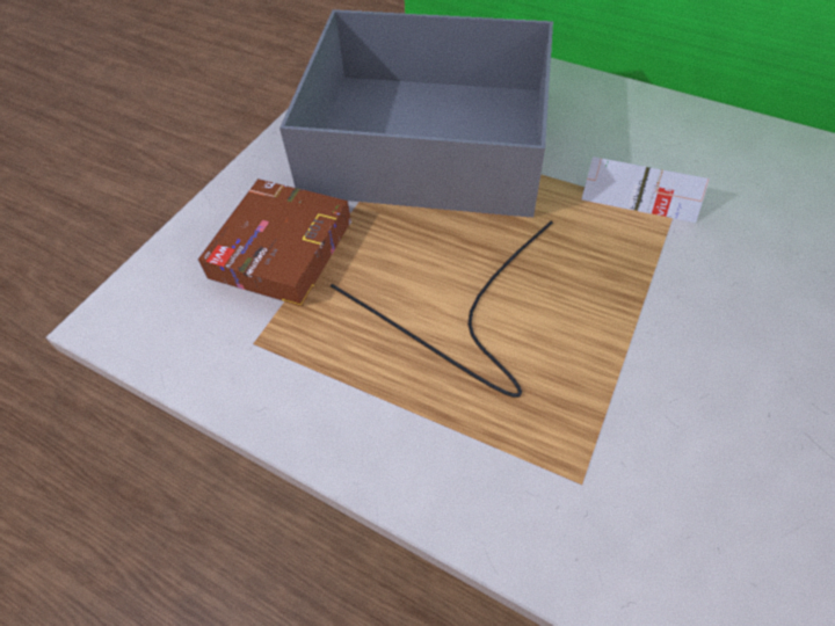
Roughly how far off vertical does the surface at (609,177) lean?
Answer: Approximately 38°
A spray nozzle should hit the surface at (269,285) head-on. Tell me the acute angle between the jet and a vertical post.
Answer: Approximately 89°
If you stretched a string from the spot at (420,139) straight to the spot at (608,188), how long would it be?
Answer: Approximately 24.1 cm
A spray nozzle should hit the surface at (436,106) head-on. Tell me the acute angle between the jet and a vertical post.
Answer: Approximately 0°
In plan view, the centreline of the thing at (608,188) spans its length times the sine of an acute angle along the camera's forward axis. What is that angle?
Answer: Approximately 19°
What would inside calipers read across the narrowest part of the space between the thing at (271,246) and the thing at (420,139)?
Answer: Approximately 1.9 cm
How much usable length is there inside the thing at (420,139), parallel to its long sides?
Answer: Approximately 28.6 cm
